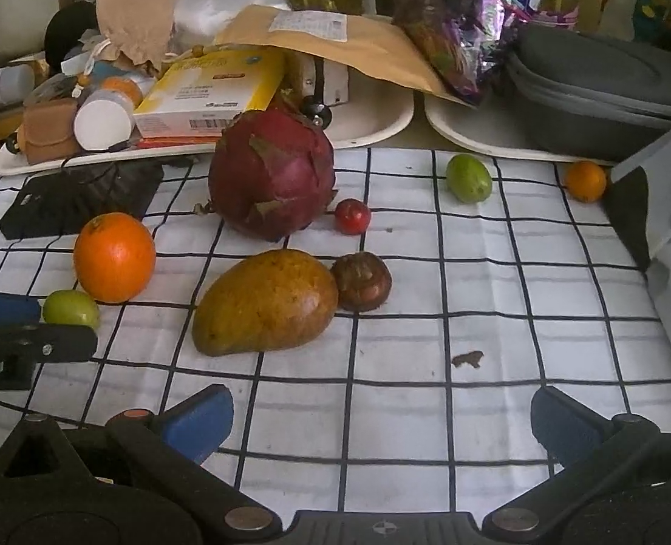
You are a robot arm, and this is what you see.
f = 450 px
Along the camera's viewing axis, pixel 453,194 is 292mm out.
Looking through the camera, the small red fruit seen at 353,215 is about 265mm away.
The camera is separated from the mango seen at 267,301 by 207mm.
Comparing how far the dragon fruit seen at 272,173 and the tiny orange seen at 585,179 are from the camera, the farther is the tiny orange.
The small brown fruit seen at 362,280 lies at roughly 229mm from the camera.
The camera sees the grey case seen at 601,87 at a depth of 243mm.
